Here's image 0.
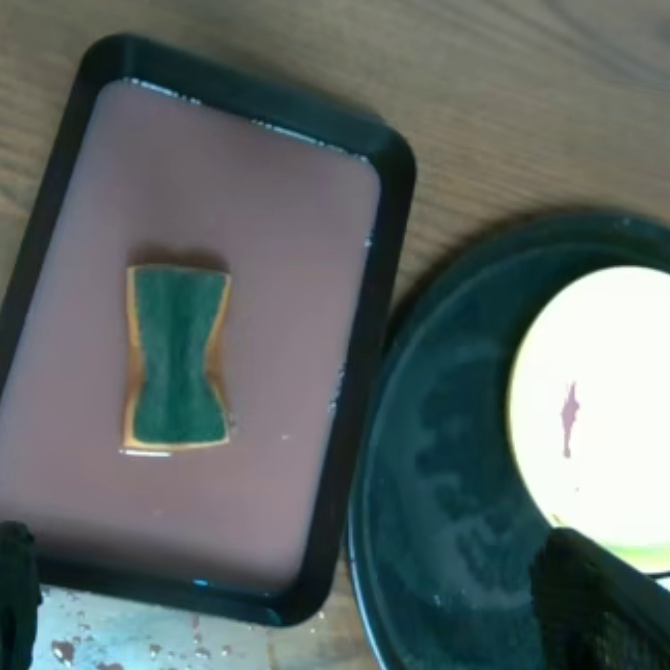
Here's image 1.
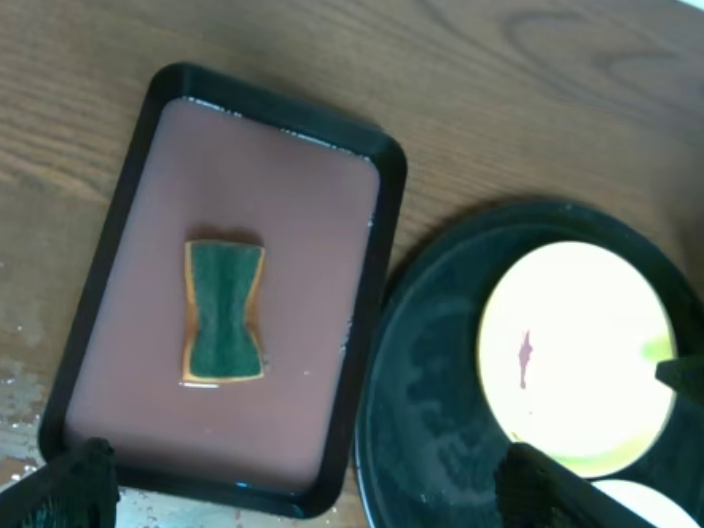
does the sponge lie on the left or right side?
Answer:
left
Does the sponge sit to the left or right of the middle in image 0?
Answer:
left
